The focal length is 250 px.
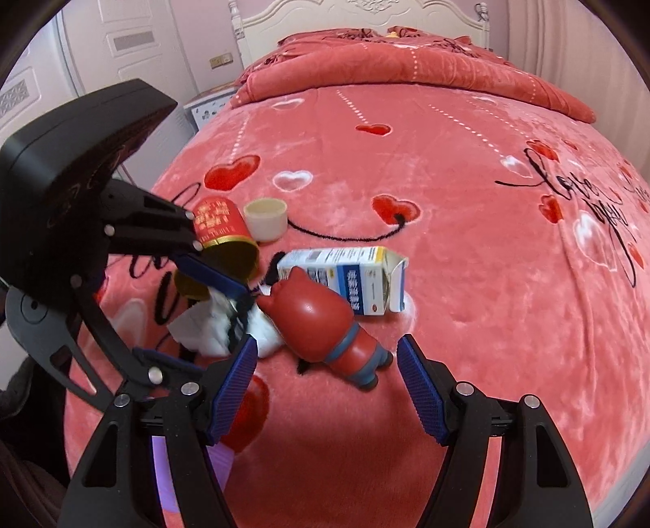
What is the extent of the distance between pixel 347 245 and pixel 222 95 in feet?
5.073

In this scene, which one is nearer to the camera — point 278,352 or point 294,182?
point 278,352

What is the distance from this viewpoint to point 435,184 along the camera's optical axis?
0.246 m

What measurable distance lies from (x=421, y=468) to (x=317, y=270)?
0.137m

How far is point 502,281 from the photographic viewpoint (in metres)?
0.167

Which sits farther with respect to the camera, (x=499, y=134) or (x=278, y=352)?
(x=499, y=134)

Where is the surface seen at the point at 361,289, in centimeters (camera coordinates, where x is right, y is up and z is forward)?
(2.2, -0.8, 14.7)

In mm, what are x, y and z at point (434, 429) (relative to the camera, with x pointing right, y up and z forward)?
(38, -53, 68)

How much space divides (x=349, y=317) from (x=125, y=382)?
0.120 m

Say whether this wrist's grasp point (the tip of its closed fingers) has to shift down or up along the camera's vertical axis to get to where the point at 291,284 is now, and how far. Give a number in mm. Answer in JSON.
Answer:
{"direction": "up", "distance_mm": 32}

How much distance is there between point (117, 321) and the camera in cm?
18.8

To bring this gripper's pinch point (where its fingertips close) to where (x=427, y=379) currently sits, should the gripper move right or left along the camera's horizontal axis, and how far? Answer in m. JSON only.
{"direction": "right", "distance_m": 0.037}

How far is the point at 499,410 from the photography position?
0.065 metres

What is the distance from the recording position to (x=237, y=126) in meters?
0.448

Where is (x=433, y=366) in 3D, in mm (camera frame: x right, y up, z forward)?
(43, -36, 88)

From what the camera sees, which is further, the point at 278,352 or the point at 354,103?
the point at 354,103

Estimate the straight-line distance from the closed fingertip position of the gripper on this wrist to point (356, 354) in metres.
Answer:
0.017

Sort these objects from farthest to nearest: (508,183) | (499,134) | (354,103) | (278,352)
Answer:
(354,103), (499,134), (508,183), (278,352)

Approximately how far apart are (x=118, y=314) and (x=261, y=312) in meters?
0.183

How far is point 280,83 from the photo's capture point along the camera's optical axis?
0.535 metres

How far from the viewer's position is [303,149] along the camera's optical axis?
32.7cm

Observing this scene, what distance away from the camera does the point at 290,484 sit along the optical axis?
10.8cm

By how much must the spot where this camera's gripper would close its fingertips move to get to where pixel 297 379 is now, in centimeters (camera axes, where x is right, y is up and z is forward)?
(-1.8, -3.0, 2.0)

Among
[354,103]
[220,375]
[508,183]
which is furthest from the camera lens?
[354,103]

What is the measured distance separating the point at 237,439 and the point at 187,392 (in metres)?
0.087

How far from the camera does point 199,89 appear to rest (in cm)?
132.1

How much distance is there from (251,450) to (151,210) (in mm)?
165
